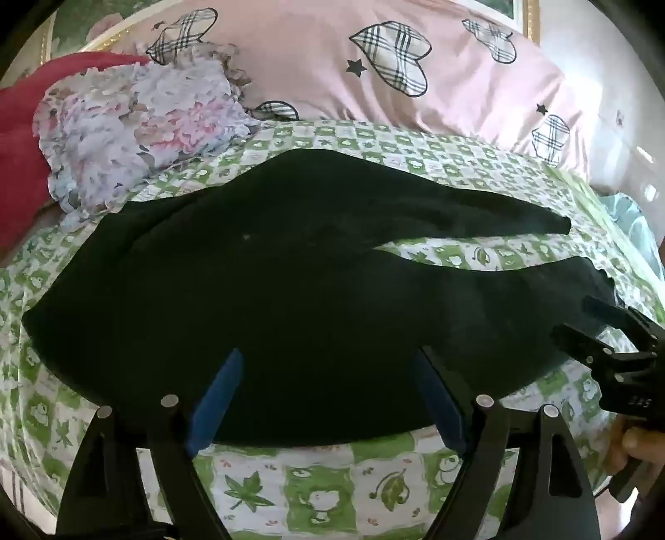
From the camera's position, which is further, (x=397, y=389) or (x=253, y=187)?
(x=253, y=187)

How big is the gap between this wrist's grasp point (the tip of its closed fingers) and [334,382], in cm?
3.2

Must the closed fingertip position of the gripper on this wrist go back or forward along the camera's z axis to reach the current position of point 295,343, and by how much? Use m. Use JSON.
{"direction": "forward", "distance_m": 0.031}

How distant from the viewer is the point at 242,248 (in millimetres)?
221

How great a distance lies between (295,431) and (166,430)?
8.8 cm

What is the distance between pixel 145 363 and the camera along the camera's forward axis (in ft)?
0.448

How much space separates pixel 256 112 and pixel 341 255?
466mm

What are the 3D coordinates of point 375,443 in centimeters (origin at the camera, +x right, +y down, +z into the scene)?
(2.9, 9.7, 12.6)

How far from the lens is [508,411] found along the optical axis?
6.0cm

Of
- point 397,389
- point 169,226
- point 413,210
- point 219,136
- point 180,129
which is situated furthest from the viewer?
point 219,136

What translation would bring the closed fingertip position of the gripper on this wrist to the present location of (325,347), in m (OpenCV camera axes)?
(-0.001, 0.009, 0.030)

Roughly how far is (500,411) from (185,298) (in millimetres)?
206

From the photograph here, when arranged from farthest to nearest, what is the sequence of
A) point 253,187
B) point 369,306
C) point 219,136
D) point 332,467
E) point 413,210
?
point 219,136 → point 413,210 → point 253,187 → point 369,306 → point 332,467

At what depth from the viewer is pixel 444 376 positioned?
8.3 centimetres

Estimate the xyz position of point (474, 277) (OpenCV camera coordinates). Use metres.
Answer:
(0.142, -0.002, 0.217)

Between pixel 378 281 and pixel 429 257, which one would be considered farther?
pixel 429 257

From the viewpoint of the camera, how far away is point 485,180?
401 millimetres

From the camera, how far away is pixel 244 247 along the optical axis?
223 mm

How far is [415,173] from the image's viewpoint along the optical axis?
396 millimetres

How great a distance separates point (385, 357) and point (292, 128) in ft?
1.533

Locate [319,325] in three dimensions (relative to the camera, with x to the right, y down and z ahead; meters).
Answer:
(-0.005, 0.031, 0.171)

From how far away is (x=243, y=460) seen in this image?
11.3 cm

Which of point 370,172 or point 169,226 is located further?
point 370,172

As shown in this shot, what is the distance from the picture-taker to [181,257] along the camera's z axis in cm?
20.6

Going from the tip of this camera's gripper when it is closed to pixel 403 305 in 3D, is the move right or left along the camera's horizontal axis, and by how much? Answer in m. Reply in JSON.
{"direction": "right", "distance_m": 0.058}

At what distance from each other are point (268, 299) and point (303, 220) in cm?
10.1

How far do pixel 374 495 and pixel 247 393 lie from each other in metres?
0.098
